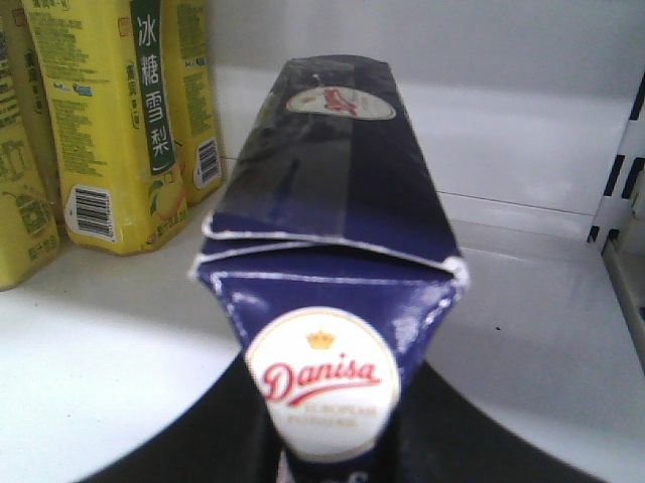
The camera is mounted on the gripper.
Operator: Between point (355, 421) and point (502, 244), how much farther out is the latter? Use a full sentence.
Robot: In this image, point (502, 244) is behind point (355, 421) by roughly 250 mm.
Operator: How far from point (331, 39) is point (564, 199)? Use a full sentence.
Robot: Going straight from point (564, 199) to point (331, 39) covers 184 mm.
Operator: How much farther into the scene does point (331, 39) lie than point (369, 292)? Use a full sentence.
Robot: The difference in camera distance, point (331, 39) minus point (369, 292), is 254 mm.
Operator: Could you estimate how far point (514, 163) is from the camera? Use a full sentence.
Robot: The z-distance from the camera to point (514, 163) is 324 mm.
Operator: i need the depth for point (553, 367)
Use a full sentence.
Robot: Along the camera's viewing axis, point (553, 367) is 224 mm out.
